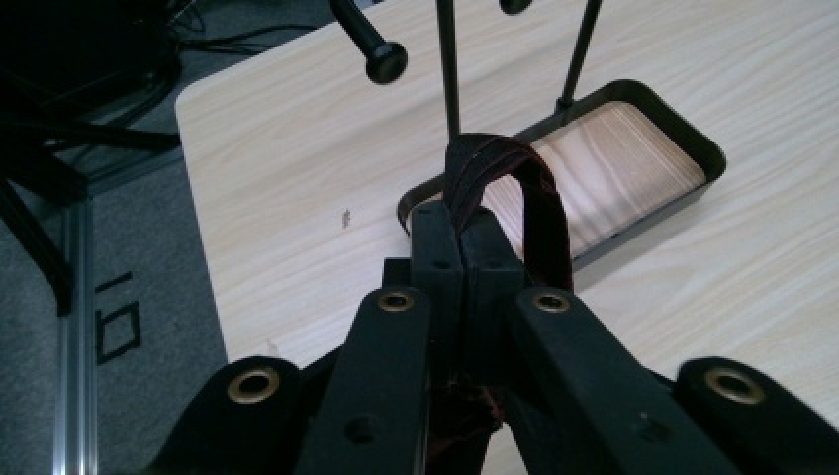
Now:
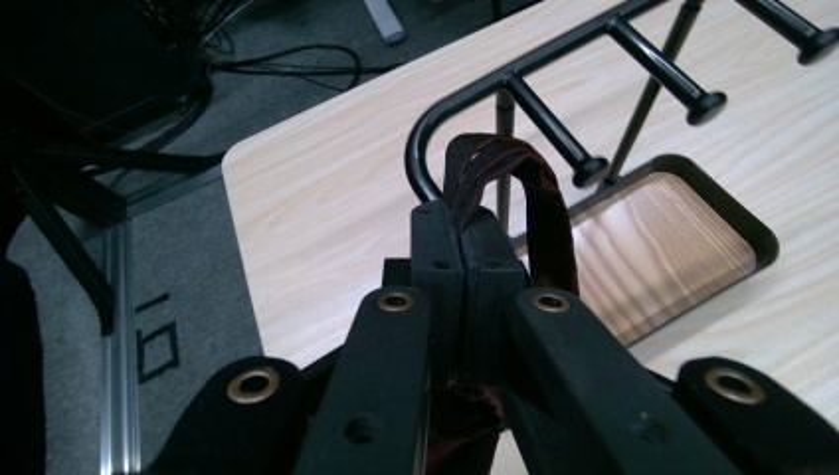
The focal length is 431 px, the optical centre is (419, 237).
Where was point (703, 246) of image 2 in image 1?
[656, 168]
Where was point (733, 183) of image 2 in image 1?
[687, 112]
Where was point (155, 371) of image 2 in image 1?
[115, 351]
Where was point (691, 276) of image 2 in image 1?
[643, 196]
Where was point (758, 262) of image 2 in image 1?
[707, 181]
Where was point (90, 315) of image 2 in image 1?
[46, 296]
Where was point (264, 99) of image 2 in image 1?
hidden
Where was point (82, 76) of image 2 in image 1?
[38, 45]
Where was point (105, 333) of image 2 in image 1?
[62, 314]
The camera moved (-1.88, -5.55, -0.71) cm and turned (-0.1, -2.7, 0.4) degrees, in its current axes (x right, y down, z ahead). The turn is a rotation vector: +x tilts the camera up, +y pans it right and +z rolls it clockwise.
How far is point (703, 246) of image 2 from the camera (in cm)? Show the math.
In image 1: (656, 168)
Lens distortion: small
With the camera's turn undone = (656, 168) rotated by (0.1, 2.7, -0.4) degrees = (683, 164)
Parallax in y = 164 - 246 = -82 px
Pixels from centre = 164 - 237 = -73 px
Depth = (focal length × move down - pixels from centre × move ahead) / parallax = (431 × (-5.55) - (-73) × (-0.71)) / (-82) = (-2392.05 - 51.83) / (-82) = -2443.88 / (-82) = 29.8 cm
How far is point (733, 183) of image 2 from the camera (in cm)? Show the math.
In image 1: (687, 112)
Lens distortion: small
With the camera's turn undone = (687, 112) rotated by (0.1, 2.7, -0.4) degrees = (715, 105)
Parallax in y = 105 - 183 = -78 px
Pixels from centre = 105 - 237 = -132 px
Depth = (focal length × move down - pixels from centre × move ahead) / parallax = (431 × (-5.55) - (-132) × (-0.71)) / (-78) = (-2392.05 - 93.72) / (-78) = -2485.77 / (-78) = 31.9 cm
